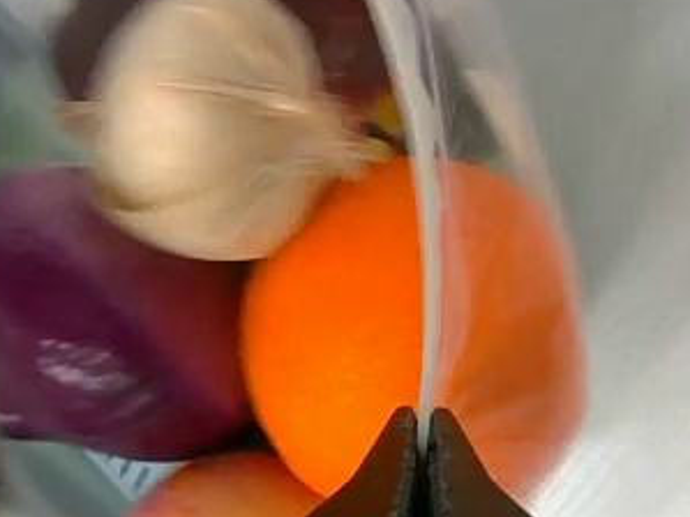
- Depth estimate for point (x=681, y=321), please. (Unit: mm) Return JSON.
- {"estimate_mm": 290}
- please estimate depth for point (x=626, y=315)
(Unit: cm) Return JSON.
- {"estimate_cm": 30.0}
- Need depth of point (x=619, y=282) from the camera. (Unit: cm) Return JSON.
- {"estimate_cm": 30.1}
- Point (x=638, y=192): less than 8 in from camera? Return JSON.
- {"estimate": false}
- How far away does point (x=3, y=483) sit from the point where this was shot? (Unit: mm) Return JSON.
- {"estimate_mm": 148}
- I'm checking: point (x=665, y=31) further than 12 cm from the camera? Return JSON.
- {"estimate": true}
